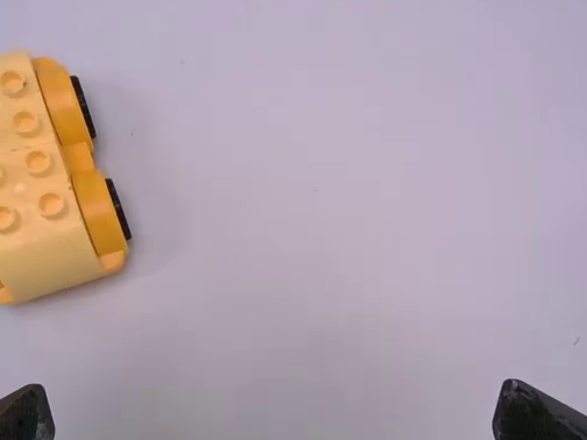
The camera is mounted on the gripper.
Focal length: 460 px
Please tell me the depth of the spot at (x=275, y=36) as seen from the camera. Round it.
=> 0.24 metres
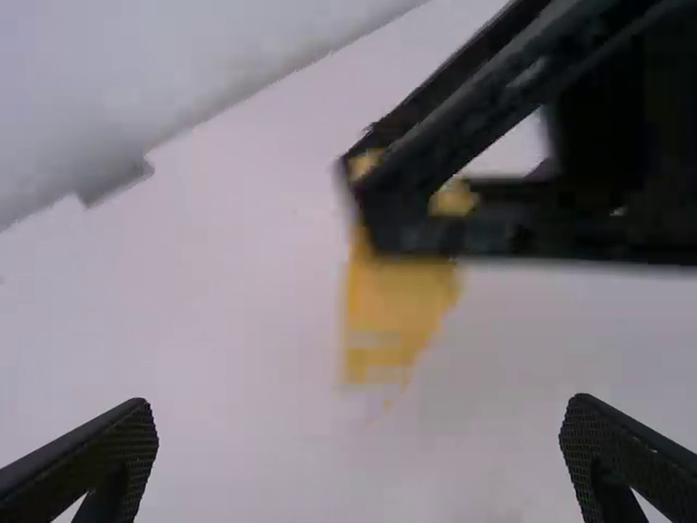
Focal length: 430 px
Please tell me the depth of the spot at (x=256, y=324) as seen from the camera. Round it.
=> 0.30 metres
